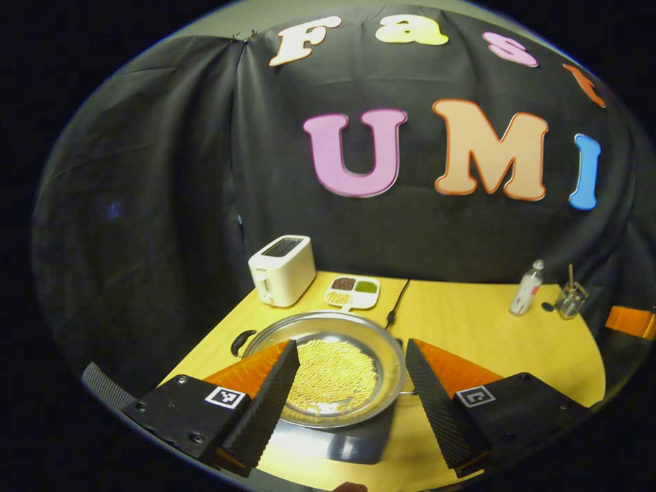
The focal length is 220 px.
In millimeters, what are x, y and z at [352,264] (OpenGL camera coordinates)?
(81, -71, -725)

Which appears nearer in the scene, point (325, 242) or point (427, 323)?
point (427, 323)

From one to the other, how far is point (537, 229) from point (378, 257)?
20.96 inches

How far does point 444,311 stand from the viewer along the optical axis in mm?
509

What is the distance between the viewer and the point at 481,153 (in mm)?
400

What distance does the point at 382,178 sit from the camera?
0.550 meters

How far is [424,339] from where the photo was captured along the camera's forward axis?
435 millimetres

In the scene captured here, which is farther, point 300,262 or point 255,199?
point 255,199

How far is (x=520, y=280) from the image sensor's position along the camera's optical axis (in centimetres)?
52.0

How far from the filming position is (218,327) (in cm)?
52.3

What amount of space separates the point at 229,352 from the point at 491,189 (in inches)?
32.23

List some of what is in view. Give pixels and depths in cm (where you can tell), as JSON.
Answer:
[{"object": "white toaster", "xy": [281, 270], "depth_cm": 54.7}, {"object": "steel pot", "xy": [352, 331]}, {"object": "wooden table", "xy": [482, 328], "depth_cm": 41.8}, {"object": "black cable", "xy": [392, 312]}, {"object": "black pot handle", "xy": [240, 341]}, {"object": "divided dish", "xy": [353, 292], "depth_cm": 62.9}]

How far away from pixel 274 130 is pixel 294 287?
56.1 centimetres

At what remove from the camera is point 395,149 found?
0.495 m

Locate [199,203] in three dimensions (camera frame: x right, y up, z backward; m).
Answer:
(-0.459, 0.168, -0.665)

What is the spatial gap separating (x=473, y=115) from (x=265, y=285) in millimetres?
754

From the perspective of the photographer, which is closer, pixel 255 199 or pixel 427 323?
pixel 427 323

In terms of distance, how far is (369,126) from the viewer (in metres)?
0.492
